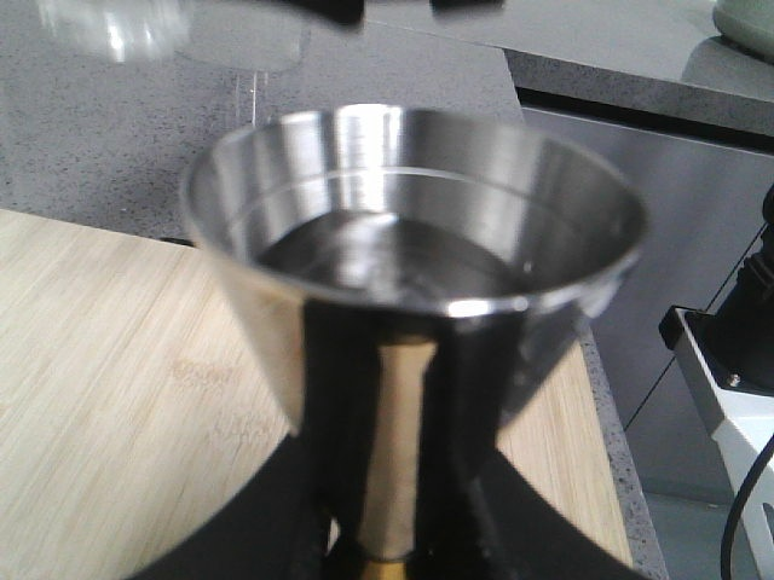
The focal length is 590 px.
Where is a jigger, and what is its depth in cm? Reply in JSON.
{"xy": [413, 260], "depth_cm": 11.4}
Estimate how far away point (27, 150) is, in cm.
34.1
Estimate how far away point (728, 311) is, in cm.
43.5
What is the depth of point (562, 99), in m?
0.715
